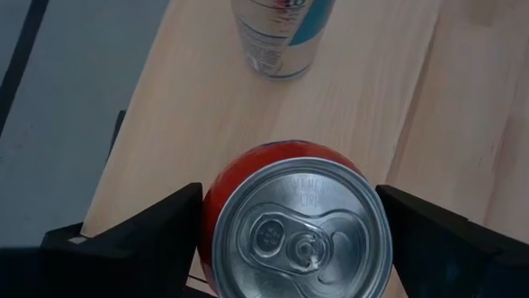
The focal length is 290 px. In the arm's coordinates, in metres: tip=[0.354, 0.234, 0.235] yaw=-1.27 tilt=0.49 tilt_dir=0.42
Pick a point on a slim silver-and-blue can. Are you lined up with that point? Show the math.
Slim silver-and-blue can: at (282, 12)
Where the gripper would land: (297, 200)
Error right in the image ≈ -0.004 m
Error up in the image ≈ 0.075 m
Image right, in the arm's axes = (cos(yaw), sin(yaw)) = (cos(-1.27), sin(-1.27)) = (0.296, -0.955)
Image up, in the arm's axes = (-sin(yaw), cos(yaw)) = (0.955, 0.296)
Move = error right × image right + error up × image up = -0.004 × (0.296, -0.955) + 0.075 × (0.955, 0.296) = (0.070, 0.026) m
Goal = tip + move = (0.354, 0.234) + (0.070, 0.026) = (0.424, 0.260) m
Length of the move = √(0.070² + 0.026²) = 0.075 m
Lined up (within 0.02 m)? 0.075 ≥ 0.02, so no
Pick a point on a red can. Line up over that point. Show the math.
Red can: at (291, 193)
Where the gripper would land: (297, 200)
Error right in the image ≈ -0.002 m
Error up in the image ≈ 0.003 m
Image right, in the arm's axes = (cos(yaw), sin(yaw)) = (cos(-1.27), sin(-1.27)) = (0.296, -0.955)
Image up, in the arm's axes = (-sin(yaw), cos(yaw)) = (0.955, 0.296)
Move = error right × image right + error up × image up = -0.002 × (0.296, -0.955) + 0.003 × (0.955, 0.296) = (0.002, 0.003) m
Goal = tip + move = (0.354, 0.234) + (0.002, 0.003) = (0.356, 0.237) m
Length of the move = √(0.002² + 0.003²) = 0.004 m
Lined up before moving (within 0.02 m)? 0.004 < 0.02, so yes
